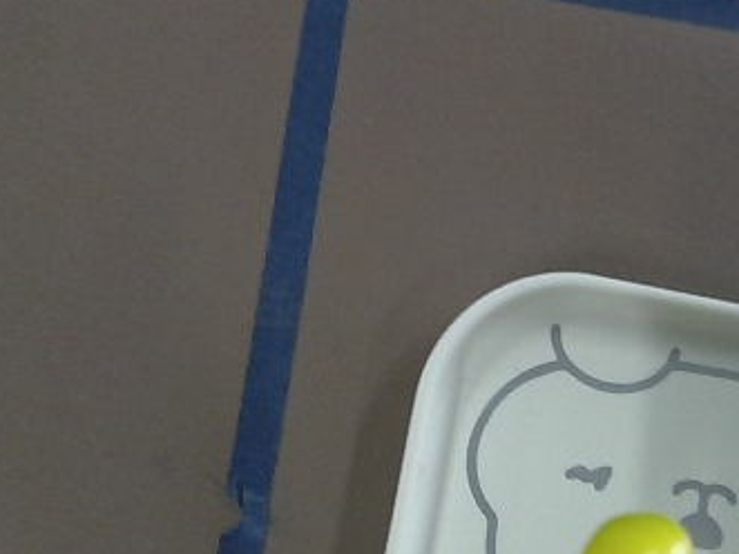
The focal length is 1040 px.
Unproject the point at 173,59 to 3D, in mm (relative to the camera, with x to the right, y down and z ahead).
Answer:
(-45, -51, 251)

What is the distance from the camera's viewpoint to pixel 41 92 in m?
0.249

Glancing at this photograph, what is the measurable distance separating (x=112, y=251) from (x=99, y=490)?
0.054 metres

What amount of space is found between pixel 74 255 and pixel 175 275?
0.074 ft

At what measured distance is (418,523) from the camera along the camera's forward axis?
0.764ft

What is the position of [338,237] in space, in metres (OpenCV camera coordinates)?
(-0.007, -0.009, 0.246)

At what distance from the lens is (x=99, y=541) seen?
0.236m

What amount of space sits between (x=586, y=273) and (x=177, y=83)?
0.105 m

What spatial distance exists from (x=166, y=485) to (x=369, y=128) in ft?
0.310

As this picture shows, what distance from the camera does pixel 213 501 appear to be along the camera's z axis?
0.238 m

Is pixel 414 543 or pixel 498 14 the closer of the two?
pixel 414 543

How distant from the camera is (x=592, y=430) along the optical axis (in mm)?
239

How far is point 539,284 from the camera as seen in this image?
0.764ft

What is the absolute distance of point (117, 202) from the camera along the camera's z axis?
24.6 centimetres

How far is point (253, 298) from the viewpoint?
24.4 centimetres

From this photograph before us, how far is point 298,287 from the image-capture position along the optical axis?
0.802 ft

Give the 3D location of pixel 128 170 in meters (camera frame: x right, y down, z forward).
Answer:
(-0.055, -0.024, 0.247)

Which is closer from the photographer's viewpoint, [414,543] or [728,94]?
[414,543]

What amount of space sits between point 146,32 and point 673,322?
0.463 ft

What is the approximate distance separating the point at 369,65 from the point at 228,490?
10.4 cm
